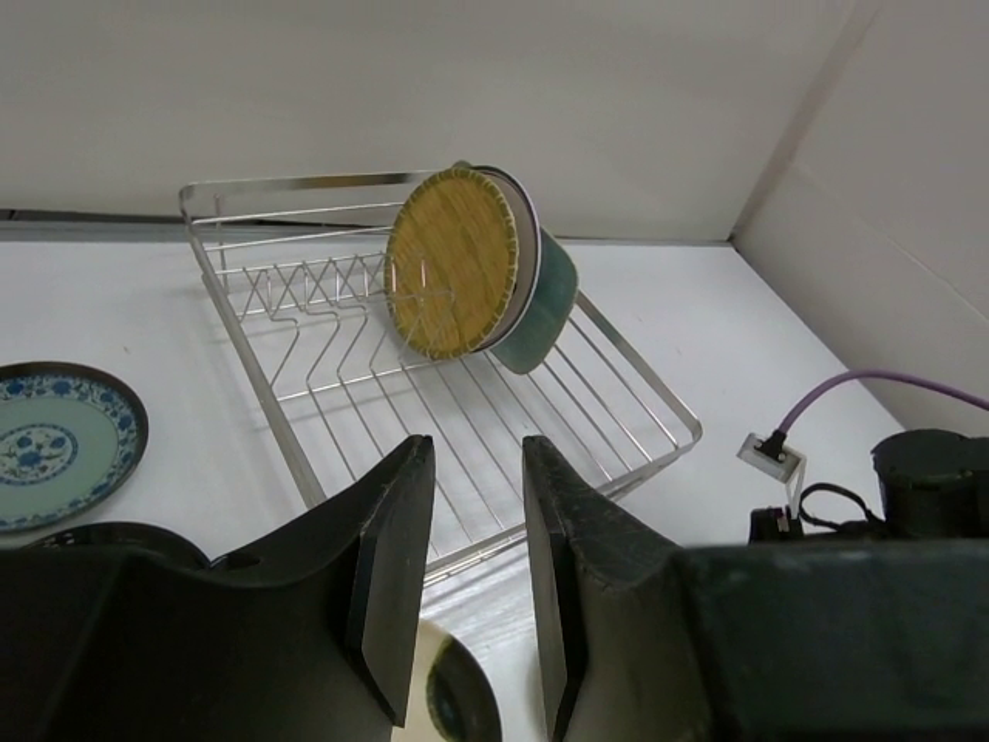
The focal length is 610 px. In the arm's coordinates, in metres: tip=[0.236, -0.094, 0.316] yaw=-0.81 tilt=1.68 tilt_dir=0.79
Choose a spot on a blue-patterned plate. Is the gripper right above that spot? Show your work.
Blue-patterned plate: pixel (73, 424)
Where the gripper would land: below the picture
Gap right in the picture ≈ -0.241 m
Gap up in the picture ≈ 0.202 m
Picture right, in the arm's axes = (cos(yaw), sin(yaw)) = (cos(-0.81), sin(-0.81)) = (0.689, -0.724)
Picture up, in the arm's axes = (-sin(yaw), cos(yaw)) = (0.724, 0.689)
Move = gap right · picture right + gap up · picture up = -0.241 · (0.689, -0.724) + 0.202 · (0.724, 0.689) = (-0.020, 0.314) m
New position = tip + move = (0.236, -0.094) + (-0.020, 0.314) = (0.216, 0.220) m
Length of the move = √((-0.020)² + 0.314²) = 0.315 m
Lined up (within 0.02 m)? 0.315 ≥ 0.02, so no
